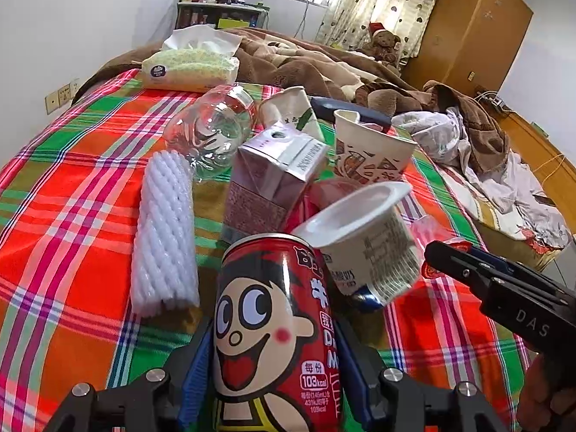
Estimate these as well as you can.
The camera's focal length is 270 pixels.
Query: Can you tell me whether the drink carton at column 270, row 176 or the red milk can at column 275, row 340 is closer to the camera?
Result: The red milk can
Query: What width must the gripper clear to close on the drink carton at column 270, row 176?
Result: 3.6 cm
Query: How long would the drink carton at column 270, row 176 be if I held it up to a ruler?
Result: 7.8 cm
Query: how far away is the drink carton at column 270, row 176 from the red milk can at column 275, row 340
Result: 7.4 cm
Query: How far away from the viewer does the white yogurt cup at column 365, row 245 sit?
Result: 13.1 cm
